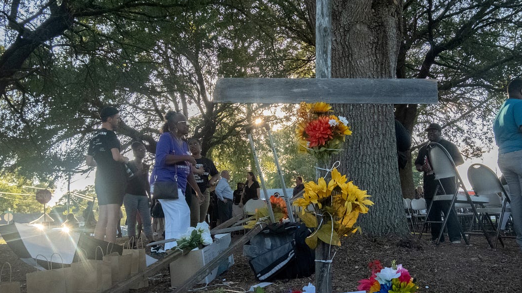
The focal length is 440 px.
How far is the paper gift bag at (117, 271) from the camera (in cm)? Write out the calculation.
Endpoints: (114, 253), (114, 284)
Real size: about 28.5 cm
Size in pixels = 284 - 253 = 31 px
Depth = focal length * real size / size in pixels = 440 * 28.5 / 31 = 404.5 cm
